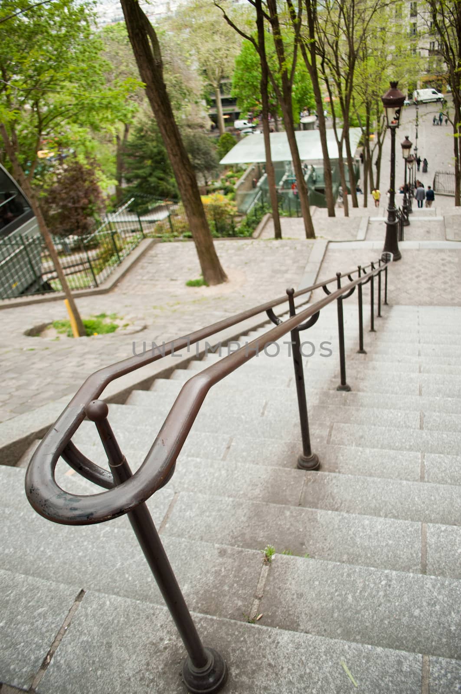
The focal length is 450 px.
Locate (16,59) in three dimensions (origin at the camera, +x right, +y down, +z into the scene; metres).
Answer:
(-3.18, -4.28, 6.72)

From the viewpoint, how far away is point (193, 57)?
97.2ft

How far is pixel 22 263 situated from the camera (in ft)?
41.2

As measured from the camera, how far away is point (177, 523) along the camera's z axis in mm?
2148

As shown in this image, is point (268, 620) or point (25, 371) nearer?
point (268, 620)

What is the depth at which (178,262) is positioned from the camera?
46.7 feet

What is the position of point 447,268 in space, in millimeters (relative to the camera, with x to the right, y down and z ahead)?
(5424, -1958, 11297)

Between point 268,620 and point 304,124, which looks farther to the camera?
point 304,124

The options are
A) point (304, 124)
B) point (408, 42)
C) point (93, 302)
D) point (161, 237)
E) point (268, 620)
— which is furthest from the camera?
point (304, 124)

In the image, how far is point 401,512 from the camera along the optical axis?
7.16 ft

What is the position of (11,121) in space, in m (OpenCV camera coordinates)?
(-4.02, -4.14, 8.28)

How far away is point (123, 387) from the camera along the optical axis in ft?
12.9

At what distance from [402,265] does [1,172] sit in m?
11.9

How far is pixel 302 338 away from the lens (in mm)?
6215

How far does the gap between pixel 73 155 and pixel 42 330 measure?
13.8m

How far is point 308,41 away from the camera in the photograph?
44.3 feet

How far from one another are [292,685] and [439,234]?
49.2 feet

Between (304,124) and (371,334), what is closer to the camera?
(371,334)

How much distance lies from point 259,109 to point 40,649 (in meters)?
44.2

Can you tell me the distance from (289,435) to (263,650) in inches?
67.3

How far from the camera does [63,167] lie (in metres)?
20.7

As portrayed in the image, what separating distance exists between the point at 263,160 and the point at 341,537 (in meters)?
23.7

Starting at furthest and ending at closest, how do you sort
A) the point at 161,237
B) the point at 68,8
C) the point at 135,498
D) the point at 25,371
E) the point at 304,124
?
the point at 304,124 > the point at 161,237 > the point at 68,8 > the point at 25,371 > the point at 135,498
